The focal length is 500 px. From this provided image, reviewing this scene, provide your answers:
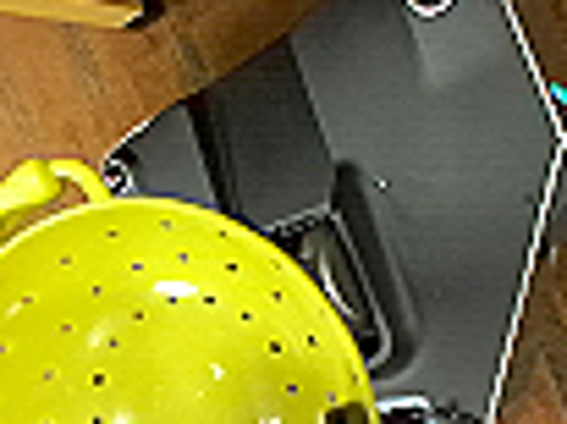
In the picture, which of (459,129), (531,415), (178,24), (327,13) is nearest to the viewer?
(459,129)

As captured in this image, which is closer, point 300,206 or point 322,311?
point 322,311

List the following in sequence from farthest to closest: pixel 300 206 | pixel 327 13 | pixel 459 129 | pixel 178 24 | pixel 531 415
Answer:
pixel 178 24, pixel 531 415, pixel 300 206, pixel 327 13, pixel 459 129

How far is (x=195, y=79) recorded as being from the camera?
1.014 m

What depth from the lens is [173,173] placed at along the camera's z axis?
727 mm

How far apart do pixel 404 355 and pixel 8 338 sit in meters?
0.458

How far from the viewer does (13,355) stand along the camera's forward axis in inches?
5.47

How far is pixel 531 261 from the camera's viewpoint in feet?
1.536

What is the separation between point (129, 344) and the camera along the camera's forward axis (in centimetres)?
15.1

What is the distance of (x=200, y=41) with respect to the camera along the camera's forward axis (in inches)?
38.81

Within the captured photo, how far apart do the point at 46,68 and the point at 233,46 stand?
58.3 centimetres

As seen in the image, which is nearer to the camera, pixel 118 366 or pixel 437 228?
pixel 118 366

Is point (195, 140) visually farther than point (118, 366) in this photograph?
Yes

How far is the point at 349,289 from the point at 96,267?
398mm

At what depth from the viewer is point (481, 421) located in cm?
49.7

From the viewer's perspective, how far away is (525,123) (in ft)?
1.515

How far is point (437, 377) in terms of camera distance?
0.519 metres

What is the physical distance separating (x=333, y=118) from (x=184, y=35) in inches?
22.19

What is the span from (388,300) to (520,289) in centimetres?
12.8

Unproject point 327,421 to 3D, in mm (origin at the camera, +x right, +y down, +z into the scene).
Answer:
(12, 58, 138)

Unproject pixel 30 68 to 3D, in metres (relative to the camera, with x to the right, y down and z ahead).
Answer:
(-0.652, -0.370, 1.279)

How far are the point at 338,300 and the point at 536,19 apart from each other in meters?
0.346

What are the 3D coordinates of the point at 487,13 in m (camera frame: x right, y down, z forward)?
(0.192, -0.188, 0.467)
